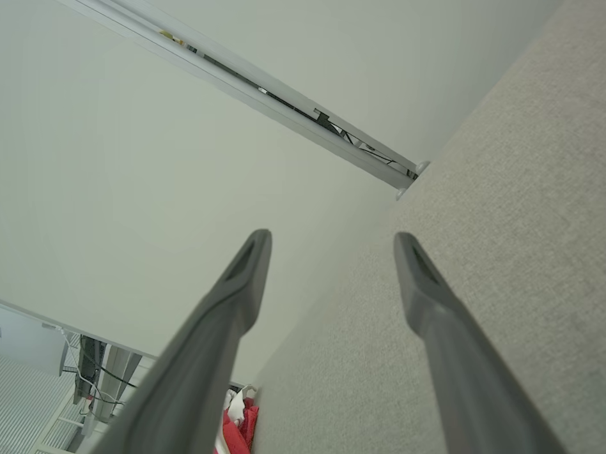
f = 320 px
Quick one: depth of the spot at (31, 29)? [cm] Reply in plain English. -> It's about 63.2 centimetres away.
How far back from the lens is the spot at (113, 14)? [cm] Reply in plain English. -> Roughly 58.5 centimetres.
Range to the spot at (332, 116)? [cm] Reply in plain English. -> Maybe 63.6 centimetres.
is the spot at (516, 96) more distant from the lens than the spot at (324, 23)
Write 1 for yes and 0 for no. -> 0
Please determine how far apart the spot at (516, 96) and the spot at (55, 178) are. [cm] Reply in plain English. -> About 97.8 centimetres.
